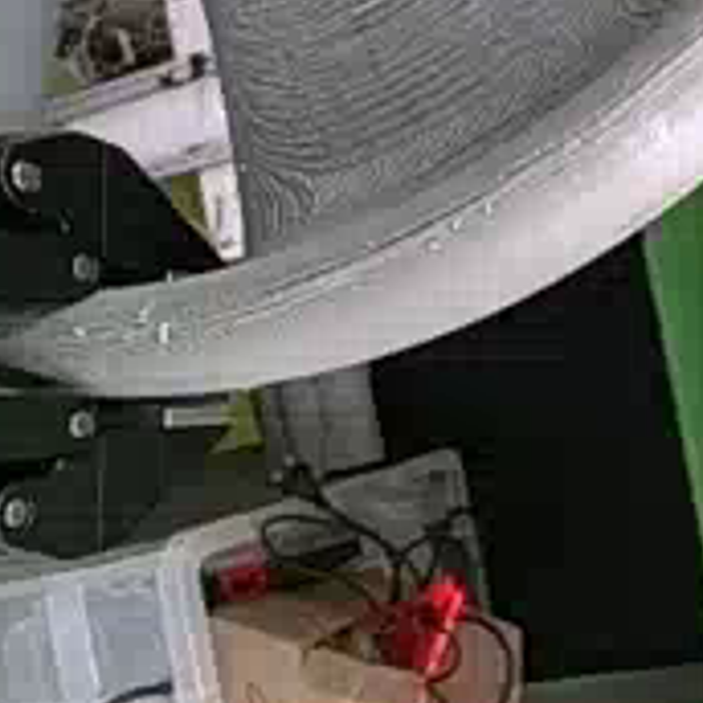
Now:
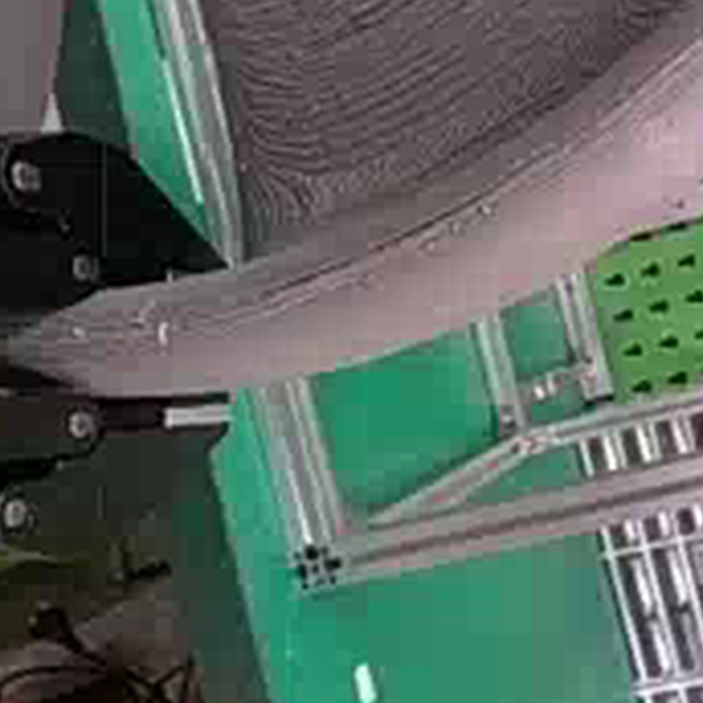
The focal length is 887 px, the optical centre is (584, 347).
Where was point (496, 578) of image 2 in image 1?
out of view
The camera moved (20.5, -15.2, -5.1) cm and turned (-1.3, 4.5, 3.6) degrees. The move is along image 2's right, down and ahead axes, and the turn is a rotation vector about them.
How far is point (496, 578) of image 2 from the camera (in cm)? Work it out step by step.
In image 1: out of view, so can't triangulate
Depth: about 66.5 cm
